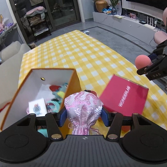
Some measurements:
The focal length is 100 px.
Find the distance between the pink brocade drawstring pouch at pixel (83, 106) and the open orange box at pixel (24, 94).
Answer: Roughly 0.320 meters.
Does the magenta box at pixel (124, 97) lie farther from the camera than the small white carton at pixel (37, 107)?
Answer: No.
Distance from camera to the open orange box at pixel (24, 94): does it exceed 0.2 meters?
Answer: Yes.
